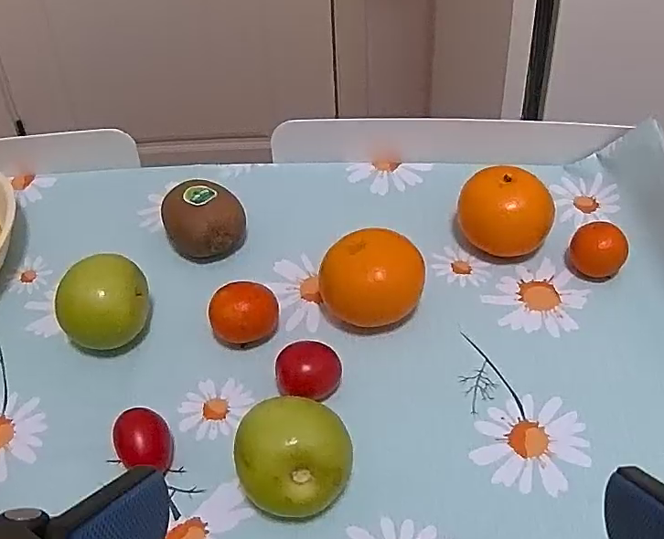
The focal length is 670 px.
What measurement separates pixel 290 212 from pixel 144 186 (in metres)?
0.118

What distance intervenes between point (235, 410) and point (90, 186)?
0.806 ft

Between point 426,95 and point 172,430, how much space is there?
3.974ft

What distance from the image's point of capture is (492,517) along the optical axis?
0.297 meters

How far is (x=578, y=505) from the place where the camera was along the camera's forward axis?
0.297 m

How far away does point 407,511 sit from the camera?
304 millimetres

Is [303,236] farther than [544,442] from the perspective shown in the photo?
Yes

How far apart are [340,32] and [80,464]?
1166 millimetres

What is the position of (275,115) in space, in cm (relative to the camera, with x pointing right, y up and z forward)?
(-12.5, 34.0, 147.9)

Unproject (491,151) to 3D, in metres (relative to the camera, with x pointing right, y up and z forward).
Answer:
(0.115, 0.087, 0.484)

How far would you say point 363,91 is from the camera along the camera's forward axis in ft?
4.672

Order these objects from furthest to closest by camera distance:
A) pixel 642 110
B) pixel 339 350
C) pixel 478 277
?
pixel 642 110
pixel 478 277
pixel 339 350

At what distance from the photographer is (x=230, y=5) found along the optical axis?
129.7 cm

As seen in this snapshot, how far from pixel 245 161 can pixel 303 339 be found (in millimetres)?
1231

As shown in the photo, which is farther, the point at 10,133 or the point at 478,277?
the point at 10,133

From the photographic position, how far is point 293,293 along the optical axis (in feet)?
1.346

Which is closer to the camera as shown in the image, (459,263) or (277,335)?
(277,335)

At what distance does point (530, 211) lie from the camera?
1.305 ft

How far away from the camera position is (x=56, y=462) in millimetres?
331

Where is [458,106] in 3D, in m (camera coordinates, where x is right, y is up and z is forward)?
(0.169, 0.223, 0.899)

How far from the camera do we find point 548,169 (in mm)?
486

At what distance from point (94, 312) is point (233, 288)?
0.078 metres

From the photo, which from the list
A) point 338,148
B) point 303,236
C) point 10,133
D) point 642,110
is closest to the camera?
point 303,236
